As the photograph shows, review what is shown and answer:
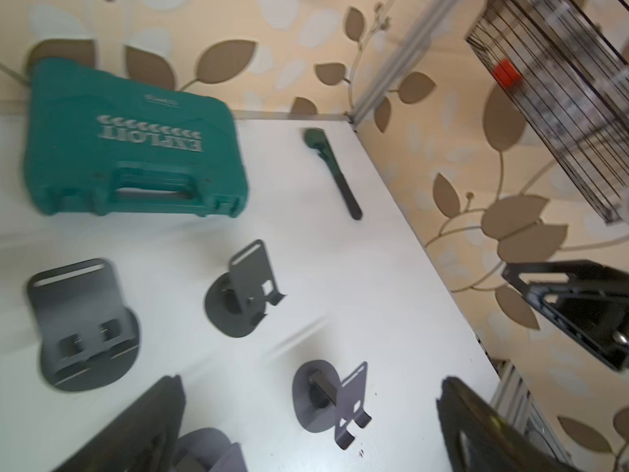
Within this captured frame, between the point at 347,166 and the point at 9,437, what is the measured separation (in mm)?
640

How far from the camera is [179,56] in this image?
42.2 cm

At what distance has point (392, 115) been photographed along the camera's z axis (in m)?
0.762

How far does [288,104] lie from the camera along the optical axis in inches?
25.23

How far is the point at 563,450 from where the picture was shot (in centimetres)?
62.7

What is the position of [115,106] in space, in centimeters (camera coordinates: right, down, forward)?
(-25.9, -15.8, 35.3)

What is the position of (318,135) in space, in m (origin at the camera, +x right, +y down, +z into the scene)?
(0.010, -0.215, 0.623)

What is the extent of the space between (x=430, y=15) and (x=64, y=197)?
2.460 feet

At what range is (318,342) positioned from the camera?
421 millimetres

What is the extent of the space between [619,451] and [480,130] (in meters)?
0.692

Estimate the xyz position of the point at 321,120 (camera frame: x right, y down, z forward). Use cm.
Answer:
(1.9, -28.3, 71.6)

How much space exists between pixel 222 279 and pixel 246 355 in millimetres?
103

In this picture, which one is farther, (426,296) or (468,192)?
(468,192)

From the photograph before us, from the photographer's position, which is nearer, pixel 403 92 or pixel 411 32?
pixel 411 32

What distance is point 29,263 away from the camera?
11.29 inches

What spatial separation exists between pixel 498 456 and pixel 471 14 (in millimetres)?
771

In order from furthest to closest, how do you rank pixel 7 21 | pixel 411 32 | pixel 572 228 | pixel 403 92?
pixel 403 92 → pixel 411 32 → pixel 572 228 → pixel 7 21

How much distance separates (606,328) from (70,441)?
0.484m

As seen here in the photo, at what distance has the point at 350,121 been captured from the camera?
79.1 centimetres

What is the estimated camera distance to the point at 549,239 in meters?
0.576

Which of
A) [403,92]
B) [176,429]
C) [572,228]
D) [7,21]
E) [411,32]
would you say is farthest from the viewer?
[403,92]

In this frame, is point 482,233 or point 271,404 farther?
point 482,233

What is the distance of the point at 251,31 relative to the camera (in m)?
0.448
